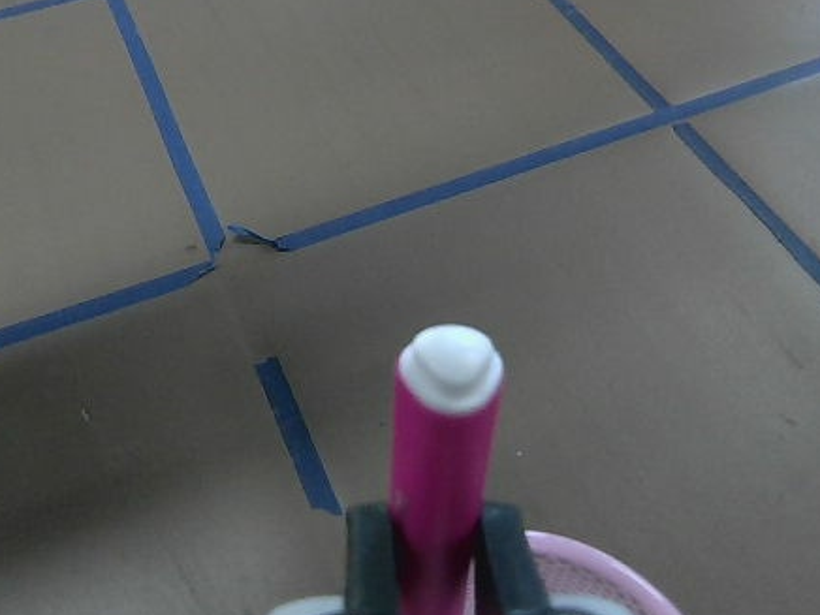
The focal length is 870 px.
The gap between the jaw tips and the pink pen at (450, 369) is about 2.2 inches.
